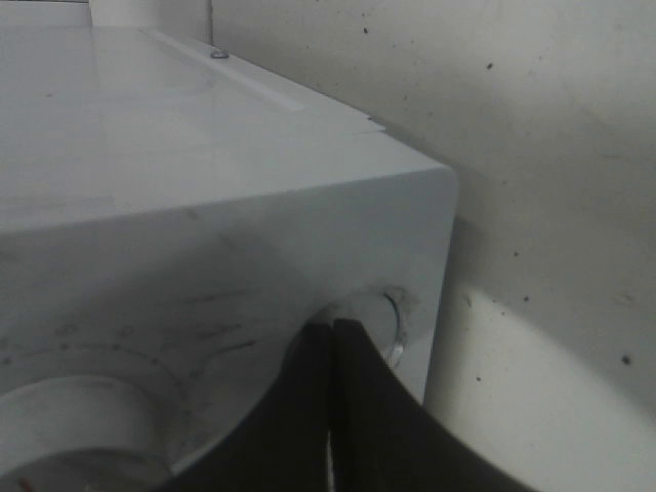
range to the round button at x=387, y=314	128 mm.
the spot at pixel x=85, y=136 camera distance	120 mm.
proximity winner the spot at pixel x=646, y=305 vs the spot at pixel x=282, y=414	The spot at pixel x=282, y=414.
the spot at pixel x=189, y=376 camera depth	105 mm.
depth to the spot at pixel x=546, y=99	117 mm.
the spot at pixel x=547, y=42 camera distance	115 mm.
